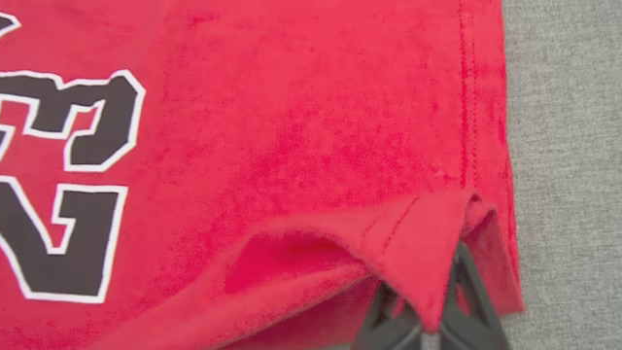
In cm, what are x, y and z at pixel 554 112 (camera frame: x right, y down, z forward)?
(9.2, -2.5, 17.2)

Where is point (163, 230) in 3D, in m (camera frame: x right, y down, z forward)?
(-0.053, 0.021, 0.189)

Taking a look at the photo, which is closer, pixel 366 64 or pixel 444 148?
pixel 444 148

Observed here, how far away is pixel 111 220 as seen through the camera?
195 millimetres

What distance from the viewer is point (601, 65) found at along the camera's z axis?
0.175 m

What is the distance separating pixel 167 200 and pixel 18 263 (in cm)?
6.0

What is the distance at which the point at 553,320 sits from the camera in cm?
14.5

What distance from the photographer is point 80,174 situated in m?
0.204

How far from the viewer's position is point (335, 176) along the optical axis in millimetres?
180

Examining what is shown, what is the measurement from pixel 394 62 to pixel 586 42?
7.9 centimetres

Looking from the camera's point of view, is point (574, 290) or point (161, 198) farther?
point (161, 198)

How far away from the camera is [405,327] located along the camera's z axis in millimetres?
76

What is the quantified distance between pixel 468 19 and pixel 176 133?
125 millimetres

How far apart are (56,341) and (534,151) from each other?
18.5cm

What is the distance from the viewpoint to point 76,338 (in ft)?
0.598

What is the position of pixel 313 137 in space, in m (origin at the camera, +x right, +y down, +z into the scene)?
(0.002, -0.014, 0.189)

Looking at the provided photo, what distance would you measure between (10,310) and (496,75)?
201mm

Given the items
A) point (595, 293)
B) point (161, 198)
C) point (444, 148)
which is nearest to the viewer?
point (595, 293)

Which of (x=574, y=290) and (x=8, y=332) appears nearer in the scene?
(x=574, y=290)

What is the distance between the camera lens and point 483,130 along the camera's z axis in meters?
0.171

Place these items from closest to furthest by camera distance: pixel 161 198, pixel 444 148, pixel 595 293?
1. pixel 595 293
2. pixel 444 148
3. pixel 161 198

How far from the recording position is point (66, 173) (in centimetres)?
20.6

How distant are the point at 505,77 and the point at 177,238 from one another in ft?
0.449
